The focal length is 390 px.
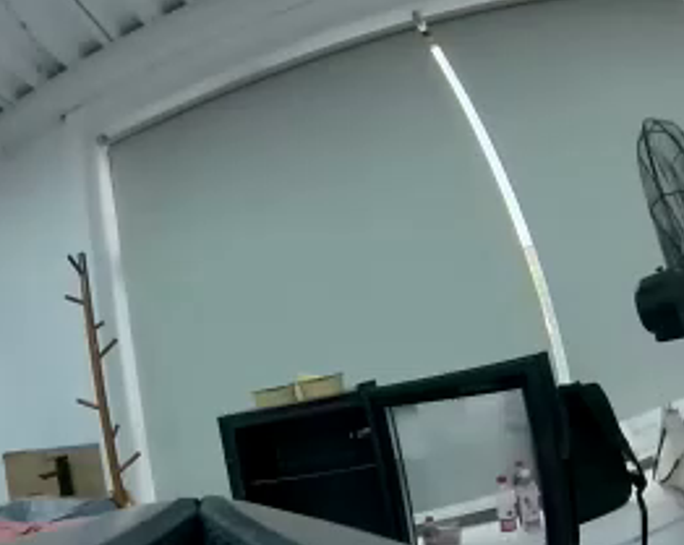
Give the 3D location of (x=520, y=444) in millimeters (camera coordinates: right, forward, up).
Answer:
(276, 568, -244)

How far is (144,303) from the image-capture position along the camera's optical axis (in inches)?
63.04

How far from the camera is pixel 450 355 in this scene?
151.0 cm

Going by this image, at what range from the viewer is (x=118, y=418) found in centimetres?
134.4

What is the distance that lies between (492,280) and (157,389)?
1430 mm

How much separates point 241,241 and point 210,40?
0.968m

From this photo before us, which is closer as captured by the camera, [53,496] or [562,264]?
[53,496]

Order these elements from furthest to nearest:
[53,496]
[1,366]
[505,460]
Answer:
[1,366], [53,496], [505,460]

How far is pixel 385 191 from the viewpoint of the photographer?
1.654 meters

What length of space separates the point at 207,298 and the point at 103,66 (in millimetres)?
1292

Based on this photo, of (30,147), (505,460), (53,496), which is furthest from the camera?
(30,147)

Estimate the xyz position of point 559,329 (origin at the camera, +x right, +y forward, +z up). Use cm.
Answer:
(83.8, 151.4, -19.9)

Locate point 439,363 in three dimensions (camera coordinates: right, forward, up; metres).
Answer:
(0.373, 1.505, -0.332)

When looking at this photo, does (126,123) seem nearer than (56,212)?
No

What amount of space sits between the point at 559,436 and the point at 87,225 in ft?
5.833

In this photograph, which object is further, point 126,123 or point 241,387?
point 126,123

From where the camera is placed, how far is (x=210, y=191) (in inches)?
66.94

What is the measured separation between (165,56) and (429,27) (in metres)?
1.248

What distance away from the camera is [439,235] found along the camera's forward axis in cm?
160.5

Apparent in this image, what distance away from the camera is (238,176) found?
5.598 ft

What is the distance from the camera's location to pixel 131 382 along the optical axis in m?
1.489

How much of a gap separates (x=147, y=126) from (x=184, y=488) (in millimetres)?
1778

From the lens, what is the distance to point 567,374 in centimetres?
148.1
